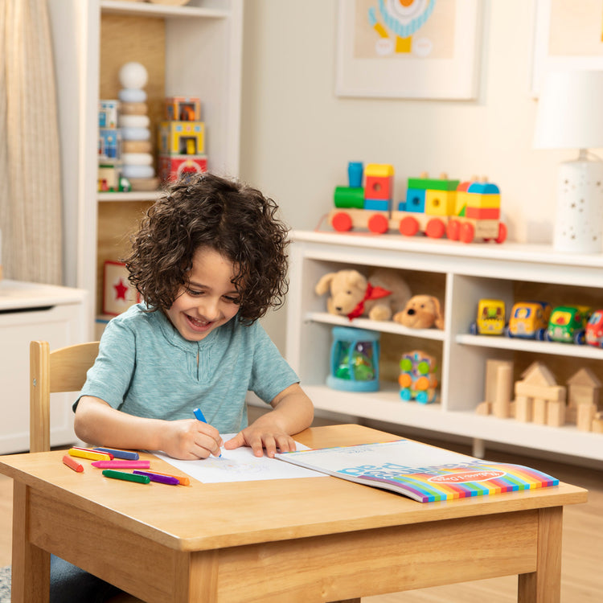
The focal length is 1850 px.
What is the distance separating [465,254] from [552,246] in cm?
32

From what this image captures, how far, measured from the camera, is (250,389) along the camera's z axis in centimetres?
292

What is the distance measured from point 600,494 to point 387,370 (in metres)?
1.45

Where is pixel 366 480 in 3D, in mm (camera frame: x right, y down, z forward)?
(72, 200, 2064)

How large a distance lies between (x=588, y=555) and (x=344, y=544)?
2.55 m

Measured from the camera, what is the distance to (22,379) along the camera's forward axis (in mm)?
5525

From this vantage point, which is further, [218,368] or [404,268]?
[404,268]

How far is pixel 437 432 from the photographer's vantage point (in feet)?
21.0

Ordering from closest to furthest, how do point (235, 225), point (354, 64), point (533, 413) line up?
point (235, 225), point (533, 413), point (354, 64)

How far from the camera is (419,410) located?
5765 millimetres

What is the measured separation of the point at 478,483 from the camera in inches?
81.4

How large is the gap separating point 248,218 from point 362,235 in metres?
3.33

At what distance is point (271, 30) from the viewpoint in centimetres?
688

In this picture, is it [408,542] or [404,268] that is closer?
[408,542]

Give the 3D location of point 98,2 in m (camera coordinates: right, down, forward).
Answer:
(-0.64, -0.95, 5.85)

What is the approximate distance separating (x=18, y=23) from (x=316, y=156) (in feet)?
4.51

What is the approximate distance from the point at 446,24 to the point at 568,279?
1.32 metres

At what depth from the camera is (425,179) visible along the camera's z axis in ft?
19.9

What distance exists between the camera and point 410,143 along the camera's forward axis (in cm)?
635

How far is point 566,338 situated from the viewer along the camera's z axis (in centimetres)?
529

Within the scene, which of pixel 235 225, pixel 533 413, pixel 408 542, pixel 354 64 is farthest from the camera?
pixel 354 64

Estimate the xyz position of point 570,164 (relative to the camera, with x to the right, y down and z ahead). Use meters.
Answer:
(0.77, -0.39, 5.27)

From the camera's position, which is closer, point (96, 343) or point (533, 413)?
point (96, 343)
